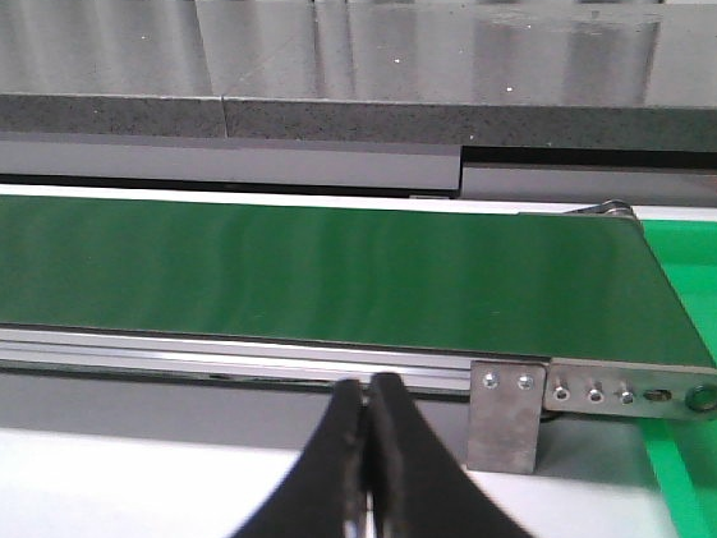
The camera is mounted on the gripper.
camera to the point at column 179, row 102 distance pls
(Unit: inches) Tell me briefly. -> The point at column 179, row 102 lies at roughly 22.8 inches from the camera.
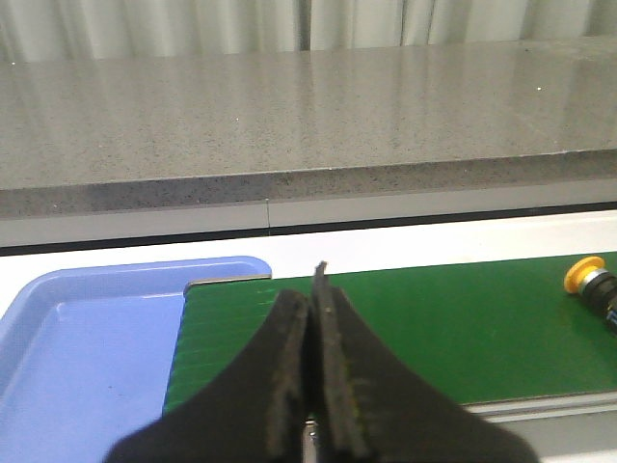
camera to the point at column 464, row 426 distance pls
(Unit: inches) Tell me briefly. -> The point at column 464, row 426 lies at roughly 2.5 inches from the camera.
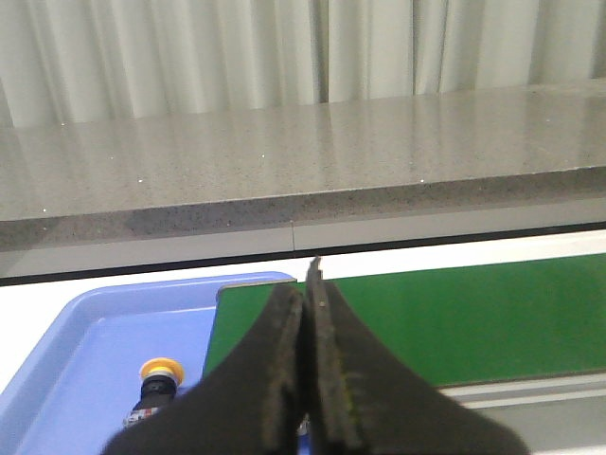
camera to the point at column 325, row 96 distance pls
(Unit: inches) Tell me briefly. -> The point at column 325, row 96 lies at roughly 47.0 inches from the camera.
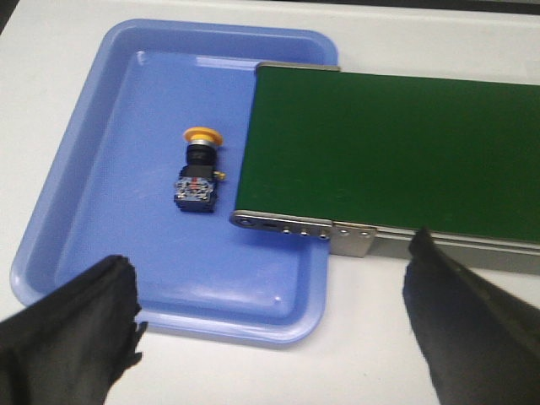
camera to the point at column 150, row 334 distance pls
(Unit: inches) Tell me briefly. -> The point at column 150, row 334 lies at roughly 13.5 inches from the camera.
